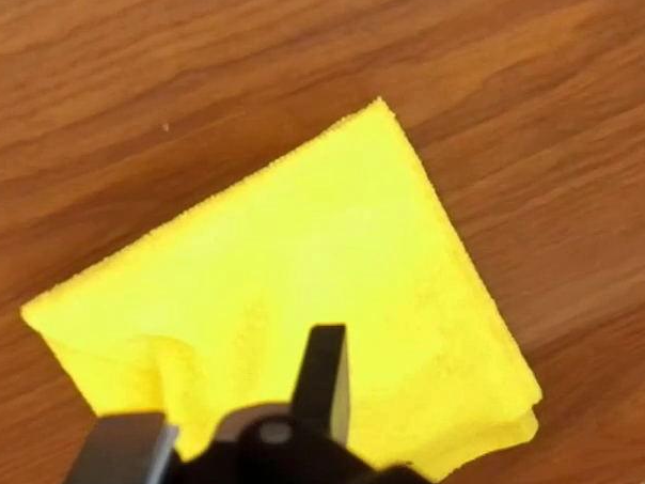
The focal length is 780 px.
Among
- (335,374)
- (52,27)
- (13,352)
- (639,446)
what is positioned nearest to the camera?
(335,374)

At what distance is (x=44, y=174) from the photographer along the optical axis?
0.294m

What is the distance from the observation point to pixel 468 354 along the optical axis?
0.299 meters

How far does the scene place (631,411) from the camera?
335 mm

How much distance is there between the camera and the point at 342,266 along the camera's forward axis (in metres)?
0.291

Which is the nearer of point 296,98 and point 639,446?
point 296,98

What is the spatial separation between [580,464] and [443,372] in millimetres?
94

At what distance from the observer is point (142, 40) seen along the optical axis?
28.3cm

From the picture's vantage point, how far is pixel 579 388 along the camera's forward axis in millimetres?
331

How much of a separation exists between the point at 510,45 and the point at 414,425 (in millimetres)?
152

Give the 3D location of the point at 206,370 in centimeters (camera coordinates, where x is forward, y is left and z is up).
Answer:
(29.8, 4.2, -4.8)

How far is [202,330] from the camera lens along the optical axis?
11.53 inches

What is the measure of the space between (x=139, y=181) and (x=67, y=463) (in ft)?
0.391

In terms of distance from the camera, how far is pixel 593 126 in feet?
0.983

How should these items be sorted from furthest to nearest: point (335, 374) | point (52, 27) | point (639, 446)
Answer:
point (639, 446) > point (52, 27) > point (335, 374)

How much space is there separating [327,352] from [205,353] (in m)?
0.162

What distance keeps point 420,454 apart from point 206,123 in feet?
0.506

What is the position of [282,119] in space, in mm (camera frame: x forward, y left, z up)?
(293, 14, 45)

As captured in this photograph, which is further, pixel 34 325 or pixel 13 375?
pixel 13 375

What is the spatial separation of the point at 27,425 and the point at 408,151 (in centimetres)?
18.2

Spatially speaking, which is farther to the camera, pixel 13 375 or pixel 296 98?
pixel 13 375

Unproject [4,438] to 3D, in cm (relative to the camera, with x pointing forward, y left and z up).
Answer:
(32.2, 12.1, -7.6)

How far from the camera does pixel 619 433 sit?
0.338 meters
